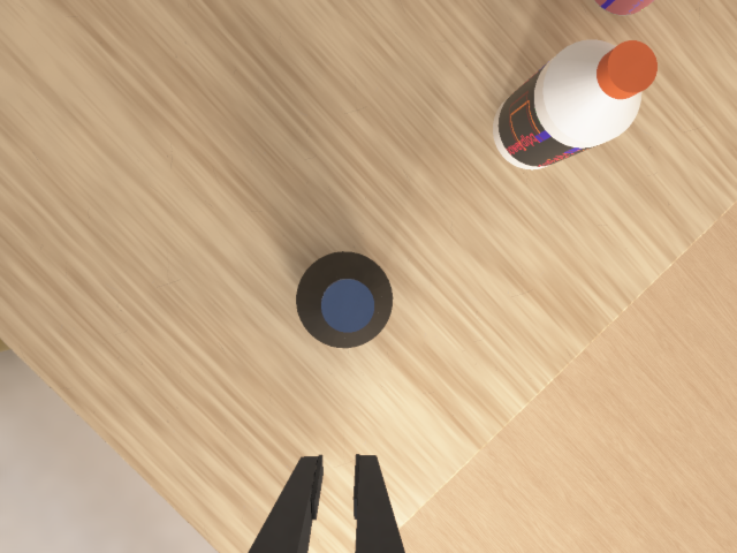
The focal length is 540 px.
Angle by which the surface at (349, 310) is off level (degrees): 0
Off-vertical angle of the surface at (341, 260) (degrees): 32
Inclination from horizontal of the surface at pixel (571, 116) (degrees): 56
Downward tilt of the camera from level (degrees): 85
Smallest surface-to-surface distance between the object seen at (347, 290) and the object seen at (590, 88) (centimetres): 14.8
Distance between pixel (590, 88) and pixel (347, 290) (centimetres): 19.4
